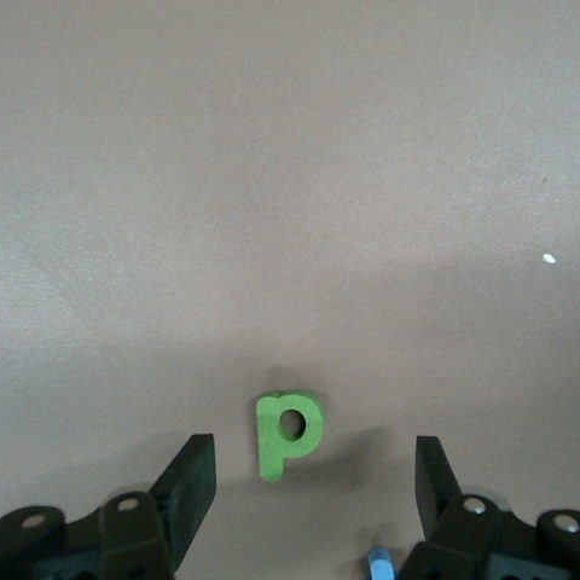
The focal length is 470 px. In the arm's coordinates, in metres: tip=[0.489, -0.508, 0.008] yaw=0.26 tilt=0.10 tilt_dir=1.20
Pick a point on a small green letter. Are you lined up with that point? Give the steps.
Small green letter: at (279, 446)
Spot straight below the gripper: (314, 455)
Gap right in the picture ≈ -0.012 m
Gap up in the picture ≈ 0.006 m
Picture right, in the arm's axes = (cos(yaw), sin(yaw)) = (cos(0.26), sin(0.26)) = (0.966, 0.257)
Picture up, in the arm's axes = (-sin(yaw), cos(yaw)) = (-0.257, 0.966)
Move = gap right × picture right + gap up × picture up = -0.012 × (0.966, 0.257) + 0.006 × (-0.257, 0.966) = (-0.013, 0.003) m
Target = tip + move = (0.489, -0.508) + (-0.013, 0.003) = (0.476, -0.505) m
Distance to move = √((-0.013)² + 0.003²) = 0.013 m
Lined up (within 0.02 m)? 0.013 < 0.02, so yes
